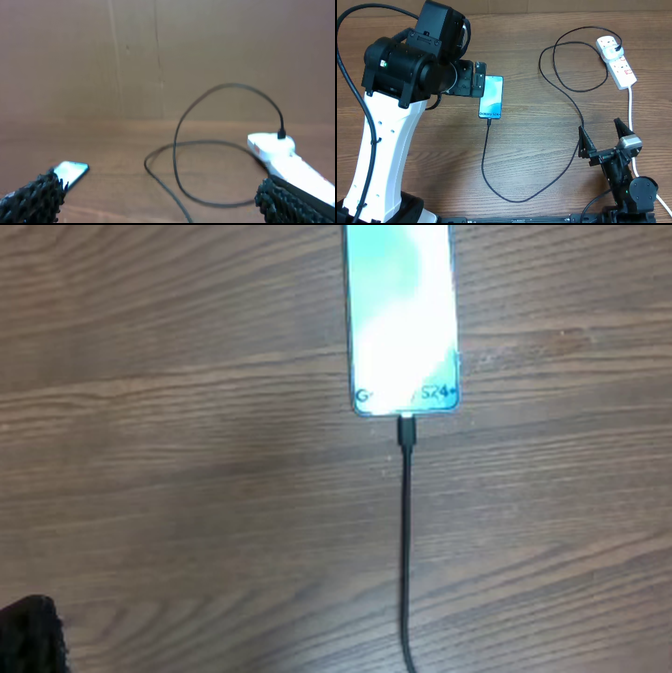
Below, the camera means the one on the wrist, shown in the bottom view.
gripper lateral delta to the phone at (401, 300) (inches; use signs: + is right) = 1.2
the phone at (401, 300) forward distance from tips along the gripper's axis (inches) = 13.6
